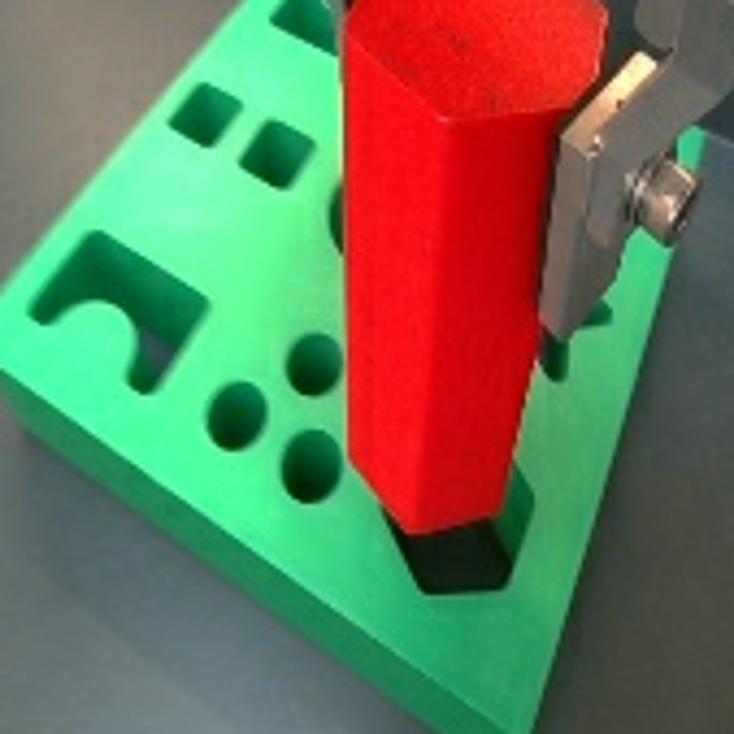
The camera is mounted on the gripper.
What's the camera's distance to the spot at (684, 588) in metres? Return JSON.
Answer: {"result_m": 0.268}
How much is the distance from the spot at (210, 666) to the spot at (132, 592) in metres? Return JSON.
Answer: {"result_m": 0.039}
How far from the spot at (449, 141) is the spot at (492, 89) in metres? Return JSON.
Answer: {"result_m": 0.011}
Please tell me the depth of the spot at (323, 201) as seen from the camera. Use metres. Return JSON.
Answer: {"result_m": 0.291}
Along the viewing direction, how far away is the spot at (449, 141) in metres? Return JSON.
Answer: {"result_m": 0.114}
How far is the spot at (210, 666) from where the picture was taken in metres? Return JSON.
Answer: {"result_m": 0.262}
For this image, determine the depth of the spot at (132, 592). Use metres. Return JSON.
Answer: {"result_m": 0.275}
